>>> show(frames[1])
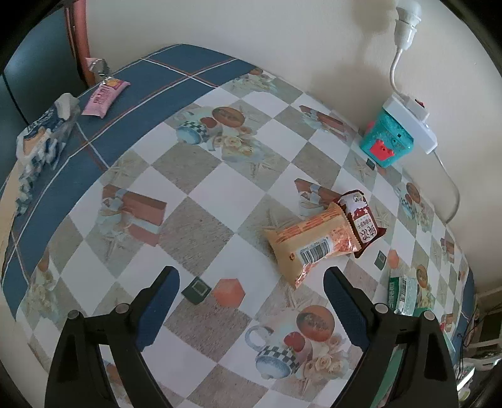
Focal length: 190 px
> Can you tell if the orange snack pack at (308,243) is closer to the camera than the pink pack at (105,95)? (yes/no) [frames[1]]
yes
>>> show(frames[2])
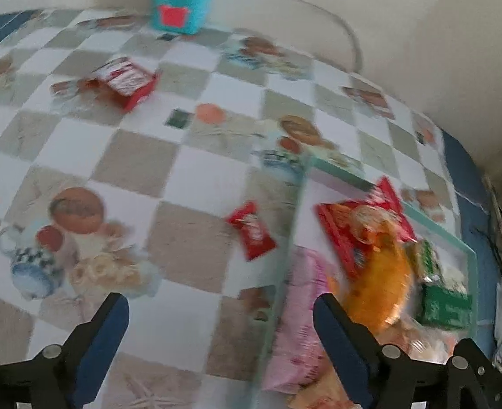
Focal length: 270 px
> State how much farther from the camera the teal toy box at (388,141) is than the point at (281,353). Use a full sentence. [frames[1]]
Depth-wise, the teal toy box at (388,141) exceeds the point at (281,353) by 83mm.
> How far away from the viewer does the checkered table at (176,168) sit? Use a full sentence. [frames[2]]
Relative to the camera, the checkered table at (176,168) sits at a depth of 227mm.
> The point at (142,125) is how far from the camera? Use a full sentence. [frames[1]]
The camera sees the point at (142,125) at a depth of 229mm.
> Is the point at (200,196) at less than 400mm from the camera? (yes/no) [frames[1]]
yes
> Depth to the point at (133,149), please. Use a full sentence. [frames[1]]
The camera sees the point at (133,149) at a depth of 212mm.
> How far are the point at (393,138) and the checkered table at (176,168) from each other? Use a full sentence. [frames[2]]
The real-world distance between the point at (393,138) and the checkered table at (176,168) is approximately 316mm.
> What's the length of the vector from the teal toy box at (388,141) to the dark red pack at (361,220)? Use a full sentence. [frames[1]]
Measured point to point, the teal toy box at (388,141) and the dark red pack at (361,220) are 165mm apart.
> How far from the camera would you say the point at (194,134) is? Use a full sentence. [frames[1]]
The estimated depth of the point at (194,134) from the camera is 237mm.
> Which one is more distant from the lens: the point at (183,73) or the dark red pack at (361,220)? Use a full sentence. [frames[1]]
For the point at (183,73) versus the dark red pack at (361,220), the deeper object is the point at (183,73).
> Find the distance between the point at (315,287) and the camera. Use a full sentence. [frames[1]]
The point at (315,287) has a depth from the camera of 195mm.
